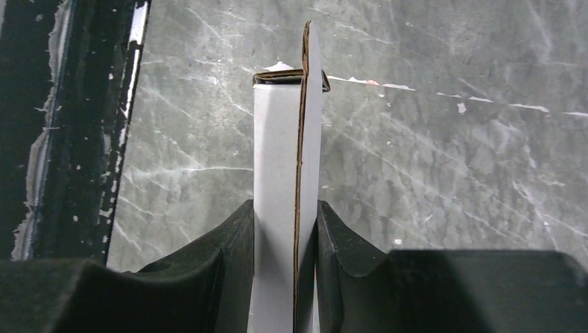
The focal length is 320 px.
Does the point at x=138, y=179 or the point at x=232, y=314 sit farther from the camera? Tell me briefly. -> The point at x=138, y=179, I'd say.
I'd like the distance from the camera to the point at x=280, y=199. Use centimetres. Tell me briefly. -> Somewhere near 12.4 cm.
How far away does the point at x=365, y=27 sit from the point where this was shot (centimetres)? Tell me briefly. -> Depth: 24.8 cm.
